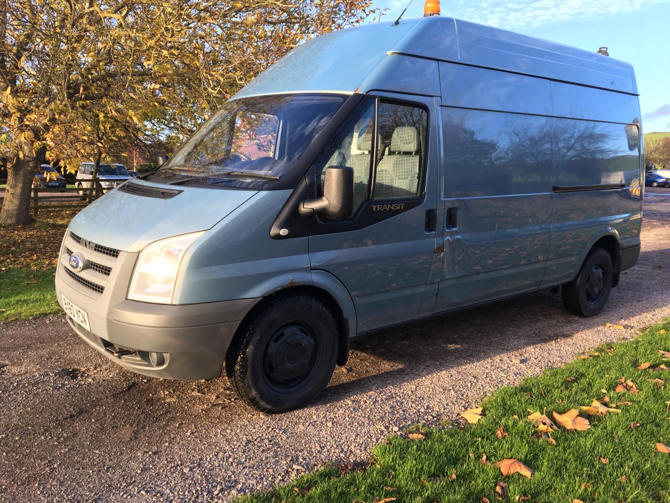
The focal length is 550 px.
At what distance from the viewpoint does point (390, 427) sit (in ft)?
12.1

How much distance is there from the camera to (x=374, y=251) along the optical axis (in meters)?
4.14

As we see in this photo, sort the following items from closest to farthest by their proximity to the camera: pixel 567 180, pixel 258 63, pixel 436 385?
1. pixel 436 385
2. pixel 567 180
3. pixel 258 63

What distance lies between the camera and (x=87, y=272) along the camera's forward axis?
3758 mm

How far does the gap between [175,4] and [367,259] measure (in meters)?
6.58

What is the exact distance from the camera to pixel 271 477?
3.10 m

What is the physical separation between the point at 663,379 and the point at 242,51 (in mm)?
7847

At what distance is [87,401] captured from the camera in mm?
3955

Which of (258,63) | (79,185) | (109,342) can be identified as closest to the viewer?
(109,342)

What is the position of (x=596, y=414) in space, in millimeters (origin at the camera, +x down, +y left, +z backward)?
(1141, -1827, -3838)

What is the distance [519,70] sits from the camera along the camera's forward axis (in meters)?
5.21

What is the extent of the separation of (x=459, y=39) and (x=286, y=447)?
11.6 ft

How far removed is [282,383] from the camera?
3.88 meters

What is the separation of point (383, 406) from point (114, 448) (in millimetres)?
1818

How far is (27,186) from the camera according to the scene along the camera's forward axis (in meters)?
14.2

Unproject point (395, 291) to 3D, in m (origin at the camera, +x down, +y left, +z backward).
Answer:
(0.32, -0.48, -4.39)

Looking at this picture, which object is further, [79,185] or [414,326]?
[79,185]

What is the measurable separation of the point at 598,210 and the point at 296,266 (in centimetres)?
418

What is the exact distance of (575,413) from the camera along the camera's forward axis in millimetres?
3797

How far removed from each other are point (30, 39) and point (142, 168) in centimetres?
3160

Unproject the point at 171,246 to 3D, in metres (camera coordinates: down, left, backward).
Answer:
(-0.03, 1.00, -3.37)

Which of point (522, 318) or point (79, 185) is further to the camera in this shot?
point (79, 185)

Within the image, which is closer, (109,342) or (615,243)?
(109,342)
